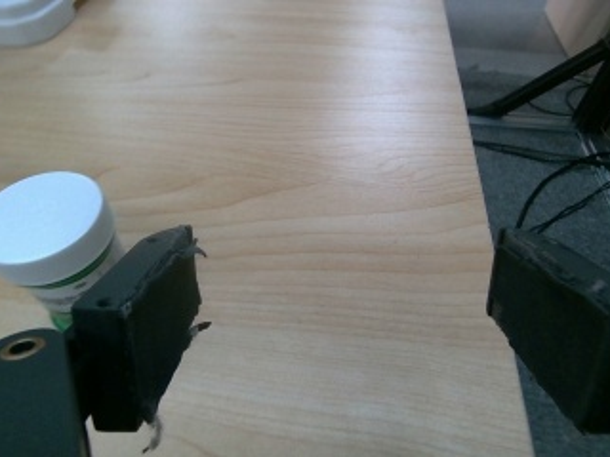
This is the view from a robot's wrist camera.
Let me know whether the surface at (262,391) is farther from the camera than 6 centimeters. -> Yes
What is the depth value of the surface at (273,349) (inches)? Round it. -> Roughly 6 inches
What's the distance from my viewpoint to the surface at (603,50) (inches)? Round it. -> Roughly 36 inches
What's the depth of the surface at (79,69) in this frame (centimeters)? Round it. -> Roughly 29 centimeters
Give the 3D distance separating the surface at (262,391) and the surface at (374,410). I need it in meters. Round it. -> Roughly 0.04 meters
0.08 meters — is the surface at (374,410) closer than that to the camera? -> No
